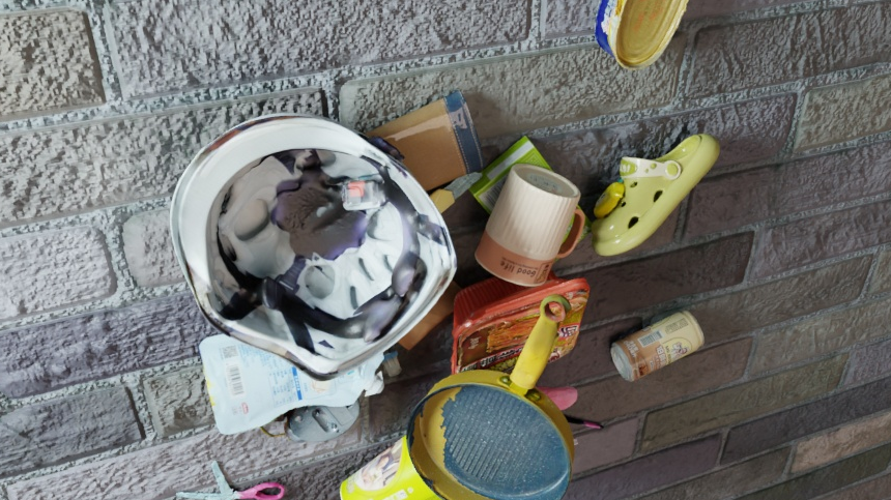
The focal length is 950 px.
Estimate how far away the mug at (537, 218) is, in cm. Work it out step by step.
Opposite edges: (558, 174), (510, 283)
True size ≈ 12.8 cm
Apparent size = √((558 - 510)² + (283 - 174)²) = 119 px
Distance = focal length × true size / apparent size = 950 × 12.8 / 119 = 102.2 cm
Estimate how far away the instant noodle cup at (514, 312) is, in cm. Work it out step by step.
Opposite edges: (453, 324), (581, 324)
True size ≈ 14.9 cm
Apparent size = 581 - 453 = 128 px
Distance = focal length × true size / apparent size = 950 × 14.9 / 128 = 110.6 cm
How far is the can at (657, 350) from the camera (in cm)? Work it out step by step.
Opposite edges: (614, 365), (699, 325)
True size ≈ 12.7 cm
Apparent size = √((699 - 614)² + (365 - 325)²) = 94 px
Distance = focal length × true size / apparent size = 950 × 12.7 / 94 = 128.4 cm
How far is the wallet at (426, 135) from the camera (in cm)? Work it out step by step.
Opposite edges: (369, 135), (462, 93)
True size ≈ 10.3 cm
Apparent size = √((462 - 369)² + (135 - 93)²) = 102 px
Distance = focal length × true size / apparent size = 950 × 10.3 / 102 = 95.9 cm
